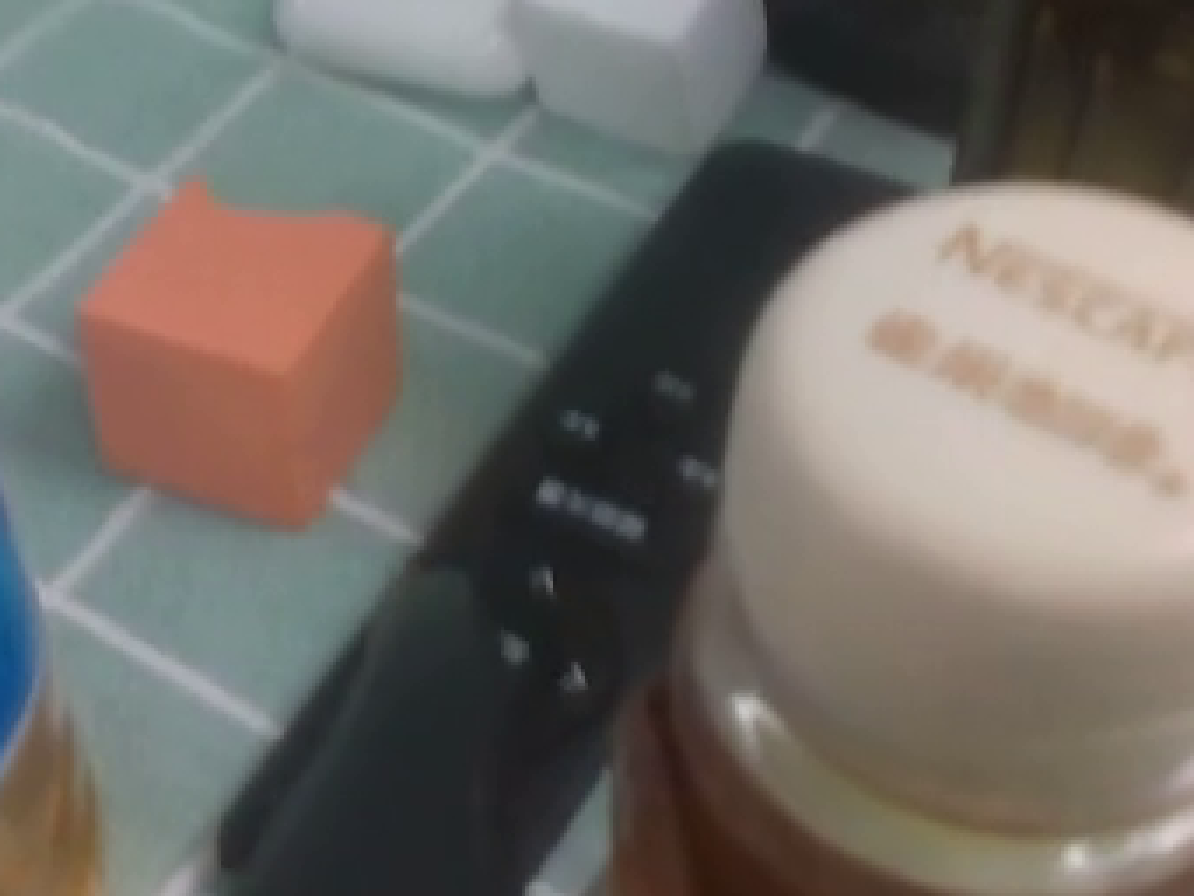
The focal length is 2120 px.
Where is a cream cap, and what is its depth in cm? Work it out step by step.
Pixel: (1045, 474)
Edge pixels: (978, 821), (1096, 192)
Size in pixels = √((1096 - 978)² + (821 - 192)²) = 640 px
Physical size ≈ 3.7 cm
Distance = focal length × physical size / size in pixels = 2120 × 3.7 / 640 = 12.3 cm
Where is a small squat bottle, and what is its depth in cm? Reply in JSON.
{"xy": [950, 757], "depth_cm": 12.0}
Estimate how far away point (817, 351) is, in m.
0.121
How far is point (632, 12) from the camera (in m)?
0.357
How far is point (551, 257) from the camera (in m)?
0.361
